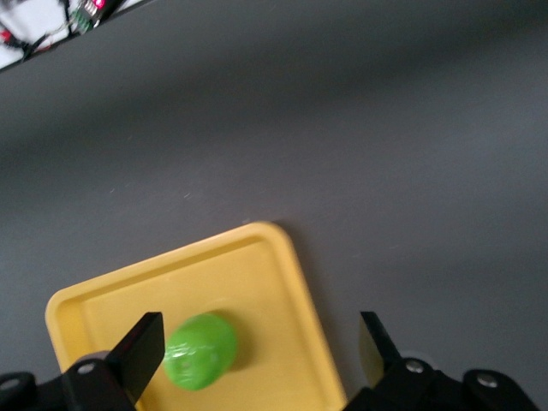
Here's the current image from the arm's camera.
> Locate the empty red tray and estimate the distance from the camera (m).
Not found.
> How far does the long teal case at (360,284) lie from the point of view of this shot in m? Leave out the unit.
Can't see any long teal case.
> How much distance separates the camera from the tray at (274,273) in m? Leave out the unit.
0.388
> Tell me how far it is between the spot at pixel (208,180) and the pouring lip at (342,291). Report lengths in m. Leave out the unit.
Pouring lip not visible.
